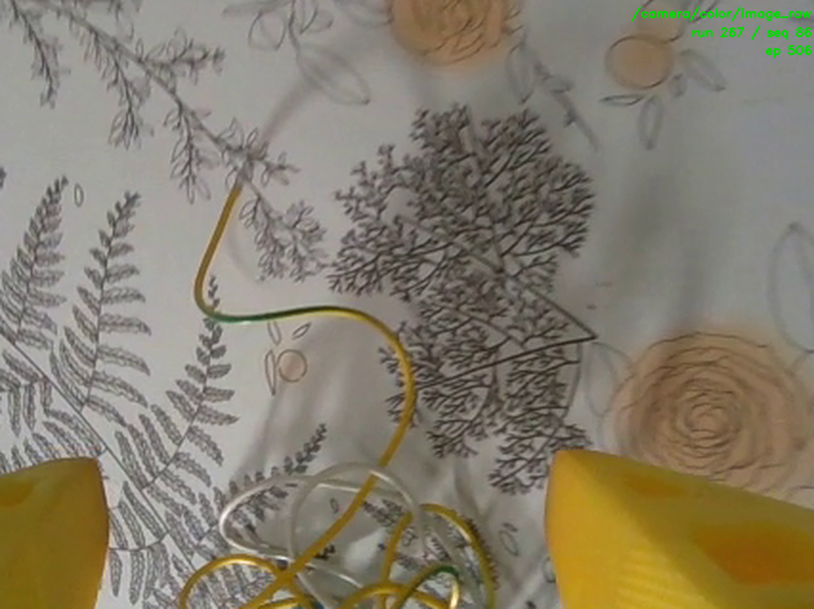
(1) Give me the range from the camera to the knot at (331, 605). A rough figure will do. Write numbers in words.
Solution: one hundred sixty-nine millimetres
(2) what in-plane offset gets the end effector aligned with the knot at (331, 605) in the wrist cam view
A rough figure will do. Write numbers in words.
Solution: right two millimetres, down eighty-two millimetres
